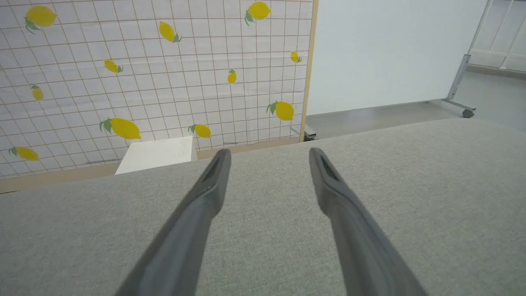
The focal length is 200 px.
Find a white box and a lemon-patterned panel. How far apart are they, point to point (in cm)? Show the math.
White box: pixel (158, 154), depth ≈ 67.2 cm
Lemon-patterned panel: pixel (143, 74), depth ≈ 62.1 cm
Gap in the image plane ≈ 25.3 cm
Depth gap = 67.2 − 62.1 = 5.1 cm
Straight-line distance = √(gap in the image plane² + depth gap²) = √(25.3² + 5.1²) = 25.8 cm
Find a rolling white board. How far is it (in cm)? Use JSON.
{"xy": [391, 53], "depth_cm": 103.1}
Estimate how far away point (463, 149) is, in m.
0.306
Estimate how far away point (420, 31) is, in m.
1.012
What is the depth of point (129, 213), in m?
0.205
